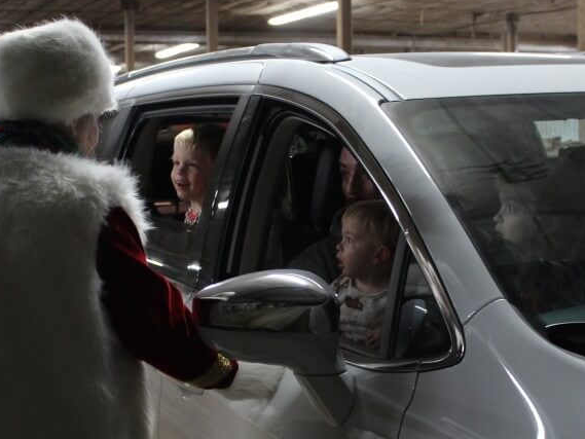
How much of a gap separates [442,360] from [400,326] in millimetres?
258

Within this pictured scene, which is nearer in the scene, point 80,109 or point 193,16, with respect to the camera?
point 80,109

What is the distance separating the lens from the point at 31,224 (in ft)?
6.07

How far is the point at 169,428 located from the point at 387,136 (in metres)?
0.95

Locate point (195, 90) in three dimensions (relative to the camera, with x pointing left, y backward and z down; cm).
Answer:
(26, -288, -34)

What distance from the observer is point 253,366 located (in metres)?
2.04

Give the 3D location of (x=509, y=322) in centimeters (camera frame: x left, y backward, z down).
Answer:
(-32, -157, 15)

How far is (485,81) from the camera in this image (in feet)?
7.07

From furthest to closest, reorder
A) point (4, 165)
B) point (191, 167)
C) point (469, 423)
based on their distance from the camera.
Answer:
point (191, 167) → point (4, 165) → point (469, 423)

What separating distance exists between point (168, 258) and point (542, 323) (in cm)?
141

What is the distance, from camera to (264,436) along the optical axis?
2.00m

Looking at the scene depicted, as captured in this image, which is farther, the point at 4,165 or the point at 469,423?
the point at 4,165

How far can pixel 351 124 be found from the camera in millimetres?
2027

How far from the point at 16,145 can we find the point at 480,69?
3.15 feet

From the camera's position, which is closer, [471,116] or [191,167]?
[471,116]

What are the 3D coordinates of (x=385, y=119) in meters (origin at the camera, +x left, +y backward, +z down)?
(-0.17, -1.97, -0.18)

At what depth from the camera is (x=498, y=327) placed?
5.15ft

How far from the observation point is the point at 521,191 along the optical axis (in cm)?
188

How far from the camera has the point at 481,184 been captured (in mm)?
1838

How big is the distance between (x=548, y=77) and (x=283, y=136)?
1.97 ft

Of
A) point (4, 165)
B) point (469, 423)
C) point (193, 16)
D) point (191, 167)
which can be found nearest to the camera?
point (469, 423)

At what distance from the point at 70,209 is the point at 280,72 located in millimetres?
715

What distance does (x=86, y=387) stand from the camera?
74.0 inches
